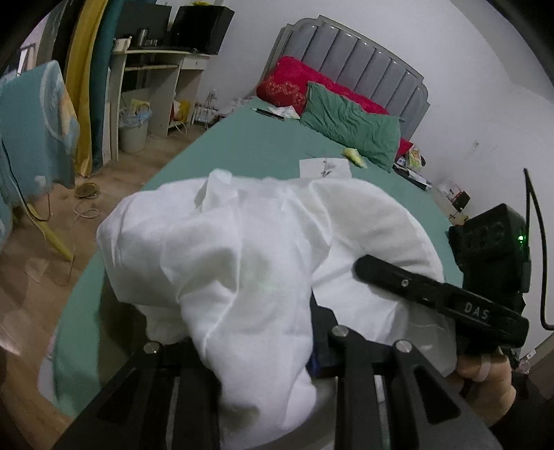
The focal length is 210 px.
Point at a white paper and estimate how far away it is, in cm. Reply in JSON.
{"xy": [323, 168], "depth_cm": 24.2}
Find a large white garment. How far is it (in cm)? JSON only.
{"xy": [221, 256], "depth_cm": 7.4}
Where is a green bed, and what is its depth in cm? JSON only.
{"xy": [249, 148], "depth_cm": 60.8}
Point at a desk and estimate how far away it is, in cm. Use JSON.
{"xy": [155, 86], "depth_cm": 108.5}
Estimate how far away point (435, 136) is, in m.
1.669
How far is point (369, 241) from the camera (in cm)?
12.9
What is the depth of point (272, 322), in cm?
6.7
